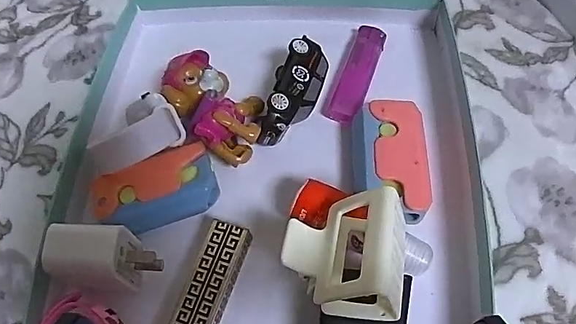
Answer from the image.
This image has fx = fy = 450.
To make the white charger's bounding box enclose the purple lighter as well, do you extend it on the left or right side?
Right
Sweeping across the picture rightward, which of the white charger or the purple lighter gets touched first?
The white charger
